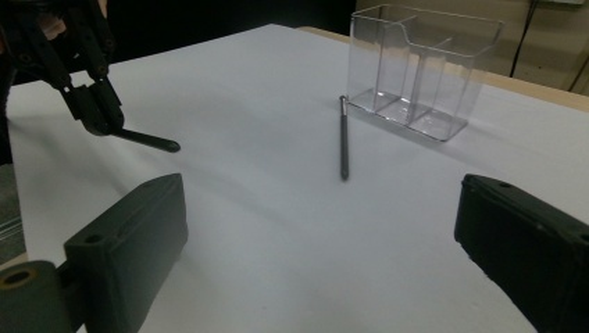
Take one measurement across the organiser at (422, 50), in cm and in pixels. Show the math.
Real size: about 12.9 cm
Edges: (349, 62), (481, 82)
Size in the image = sqrt((481 - 349)^2 + (82 - 62)^2) = 134 px
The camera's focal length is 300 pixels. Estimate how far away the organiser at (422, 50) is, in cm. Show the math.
Depth = focal length * real size / size in the image = 300 * 12.9 / 134 = 28.9 cm
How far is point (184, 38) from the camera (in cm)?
83.4
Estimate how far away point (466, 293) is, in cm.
17.6
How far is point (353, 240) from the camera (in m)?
0.209
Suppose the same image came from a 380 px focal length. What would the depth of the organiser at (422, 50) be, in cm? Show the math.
Depth = focal length * real size / size in the image = 380 * 12.9 / 134 = 36.6 cm
